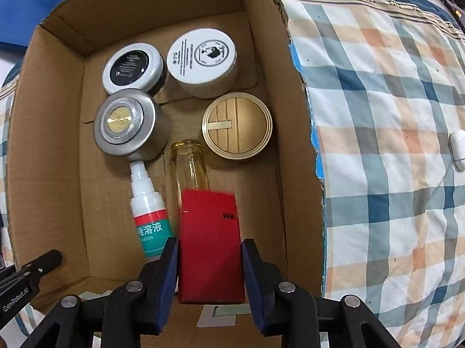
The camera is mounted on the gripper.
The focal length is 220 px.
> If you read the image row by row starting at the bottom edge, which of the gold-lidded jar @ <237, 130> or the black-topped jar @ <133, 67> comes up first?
The gold-lidded jar.
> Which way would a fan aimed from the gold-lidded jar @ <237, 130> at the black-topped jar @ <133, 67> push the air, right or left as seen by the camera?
Left.
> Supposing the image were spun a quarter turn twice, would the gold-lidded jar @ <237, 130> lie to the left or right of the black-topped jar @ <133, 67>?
Left.
